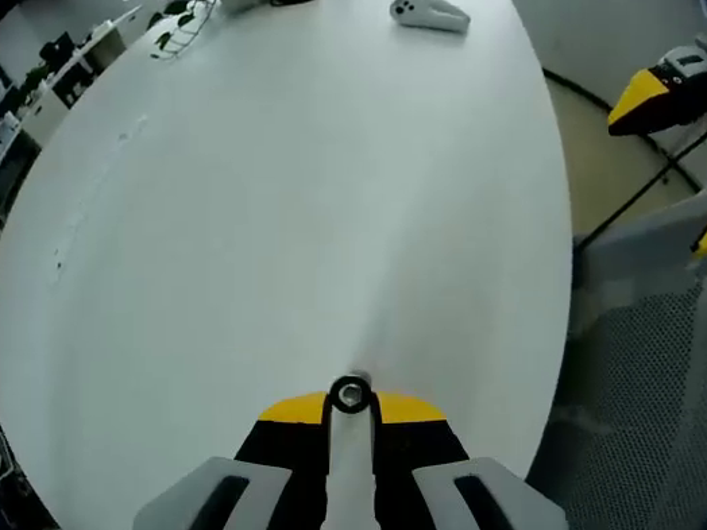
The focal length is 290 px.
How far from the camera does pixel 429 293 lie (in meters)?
0.209

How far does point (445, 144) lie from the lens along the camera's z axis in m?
0.256

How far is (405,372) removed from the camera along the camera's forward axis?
0.192 meters

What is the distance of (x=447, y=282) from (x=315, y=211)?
123mm

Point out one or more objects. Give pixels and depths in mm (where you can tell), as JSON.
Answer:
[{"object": "washer", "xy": [351, 397]}, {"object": "white table", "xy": [301, 181], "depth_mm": 250}]

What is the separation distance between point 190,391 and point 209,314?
6.9cm

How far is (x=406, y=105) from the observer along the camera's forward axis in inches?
10.95

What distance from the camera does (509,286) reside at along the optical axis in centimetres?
20.6

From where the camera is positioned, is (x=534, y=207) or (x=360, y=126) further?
(x=360, y=126)

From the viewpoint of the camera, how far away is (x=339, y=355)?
19.9 cm

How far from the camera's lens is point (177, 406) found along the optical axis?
18.8 cm

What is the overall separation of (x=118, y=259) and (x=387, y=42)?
18.36 inches

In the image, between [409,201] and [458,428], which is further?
[409,201]

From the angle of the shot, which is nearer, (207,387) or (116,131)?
(207,387)

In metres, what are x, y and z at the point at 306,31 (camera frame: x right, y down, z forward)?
(-0.076, -0.401, 0.366)

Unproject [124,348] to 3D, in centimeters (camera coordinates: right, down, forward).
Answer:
(-22.4, 8.2, 20.6)

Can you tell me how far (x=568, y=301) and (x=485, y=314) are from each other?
8.7 centimetres

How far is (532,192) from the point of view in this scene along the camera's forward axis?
0.234 meters
